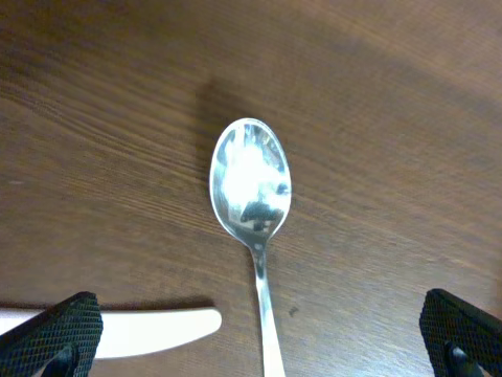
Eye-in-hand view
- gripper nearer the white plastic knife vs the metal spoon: the metal spoon
